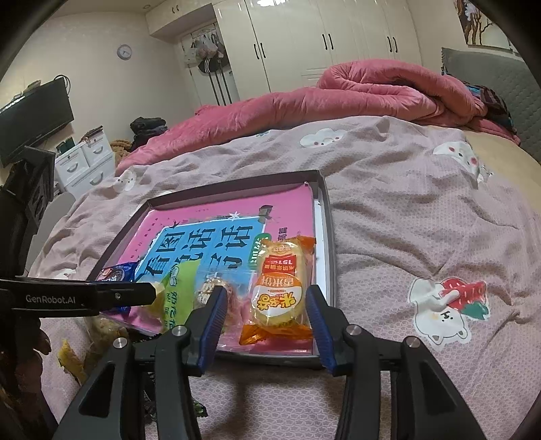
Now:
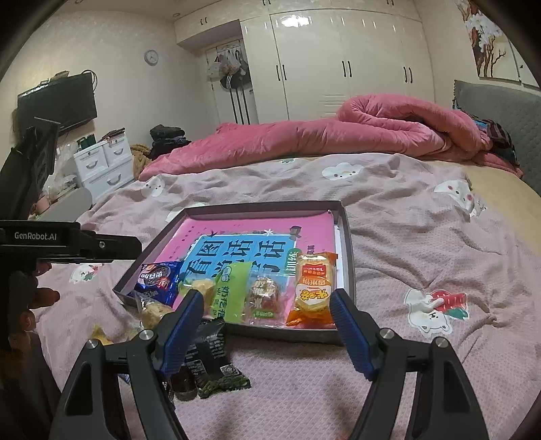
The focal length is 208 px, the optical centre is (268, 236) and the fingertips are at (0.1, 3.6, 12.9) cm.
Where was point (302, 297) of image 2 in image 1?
[260, 306]
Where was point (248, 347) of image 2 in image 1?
[202, 367]
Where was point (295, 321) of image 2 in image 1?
[252, 339]
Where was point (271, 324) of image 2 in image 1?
[223, 342]
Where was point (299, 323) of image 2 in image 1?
[258, 341]
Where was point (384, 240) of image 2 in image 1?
[377, 215]
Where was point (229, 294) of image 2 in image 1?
[177, 301]
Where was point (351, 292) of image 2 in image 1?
[331, 288]
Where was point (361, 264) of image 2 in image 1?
[348, 248]
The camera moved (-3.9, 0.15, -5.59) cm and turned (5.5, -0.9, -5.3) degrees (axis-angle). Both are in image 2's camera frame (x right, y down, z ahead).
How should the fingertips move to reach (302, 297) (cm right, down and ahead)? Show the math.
Same point in image 1: (260, 306)
Lens distortion: small
With the camera's turn undone = (260, 306) rotated by (-5.5, 0.9, 5.3) degrees = (255, 328)
Shift in x = 255 - 302 = -47 px
Pixels from centre = 255 - 268 = -13 px
Depth = (focal length * move right - pixels from centre * move ahead) / shift = (208 * (-3.9) - (-13) * (-5.59)) / (-47) = (-811.2 - 72.67) / (-47) = -883.87 / (-47) = 18.8 cm
Right of the camera ~ 3.2 cm
Down from the camera ~ 5.7 cm
Offset = (right, down, depth) - fingertips = (3.2, 5.7, 18.8) - (0.1, 3.6, 12.9) = (3.1, 2.1, 5.9) cm
Between the fingers? no
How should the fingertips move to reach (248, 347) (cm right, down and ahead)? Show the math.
Same point in image 1: (202, 367)
Lens distortion: too large to triangulate
Estimated depth ~ 17.6 cm
Right of the camera ~ -1.9 cm
Down from the camera ~ 10.5 cm
Offset = (right, down, depth) - fingertips = (-1.9, 10.5, 17.6) - (0.1, 3.6, 12.9) = (-2.0, 6.9, 4.7) cm
Between the fingers? no
